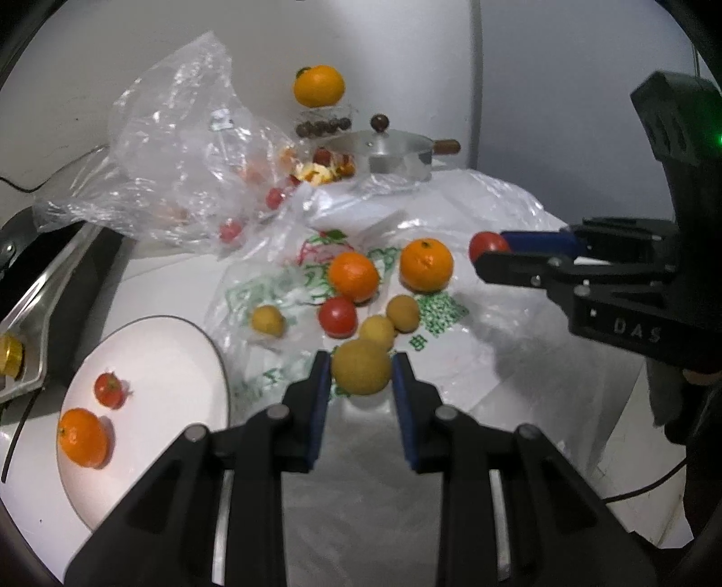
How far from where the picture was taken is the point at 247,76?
1.340 feet

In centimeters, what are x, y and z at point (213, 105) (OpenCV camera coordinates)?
(-17.6, -22.5, 24.4)

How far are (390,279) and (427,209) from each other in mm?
71

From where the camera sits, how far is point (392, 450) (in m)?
0.136

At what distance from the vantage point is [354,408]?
0.157 metres

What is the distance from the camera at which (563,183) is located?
1.355 feet

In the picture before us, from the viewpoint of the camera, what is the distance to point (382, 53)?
1.626 ft

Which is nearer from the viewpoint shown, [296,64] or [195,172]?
[195,172]

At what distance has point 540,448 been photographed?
5.5 centimetres

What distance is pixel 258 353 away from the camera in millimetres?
187

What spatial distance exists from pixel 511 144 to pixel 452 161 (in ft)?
1.138

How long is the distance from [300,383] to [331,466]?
0.235 ft

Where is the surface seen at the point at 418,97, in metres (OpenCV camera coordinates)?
(0.164, -0.535, 0.616)

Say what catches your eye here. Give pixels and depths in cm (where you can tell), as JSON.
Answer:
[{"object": "small tomato", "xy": [108, 389]}, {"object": "yellow-brown longan", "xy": [361, 367], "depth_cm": 10.9}, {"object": "printed plastic bag", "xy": [433, 312], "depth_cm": 21.2}, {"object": "crumpled clear bag", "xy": [181, 149]}, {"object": "white plate", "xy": [181, 357], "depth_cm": 17.0}]

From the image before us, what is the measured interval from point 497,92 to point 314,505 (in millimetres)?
702

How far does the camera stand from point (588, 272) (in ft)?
0.270

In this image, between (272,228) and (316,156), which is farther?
(316,156)
